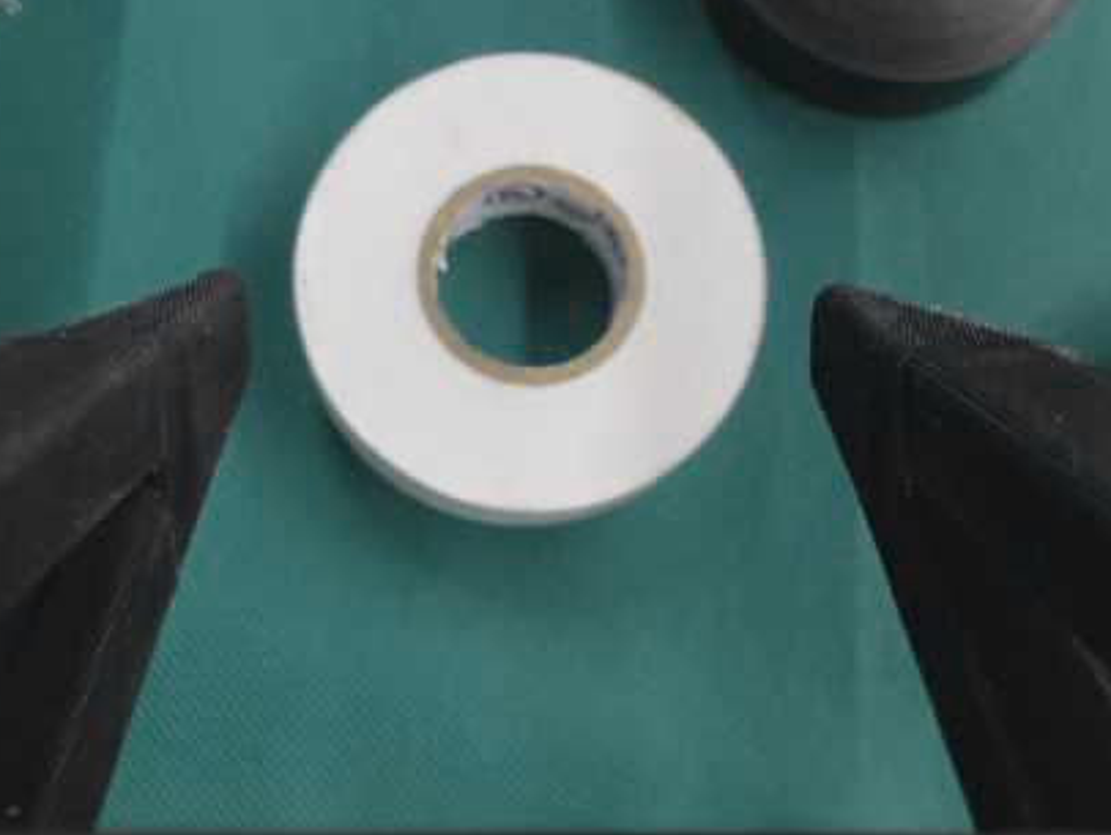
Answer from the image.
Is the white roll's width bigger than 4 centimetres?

yes

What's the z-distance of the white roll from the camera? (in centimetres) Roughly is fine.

28

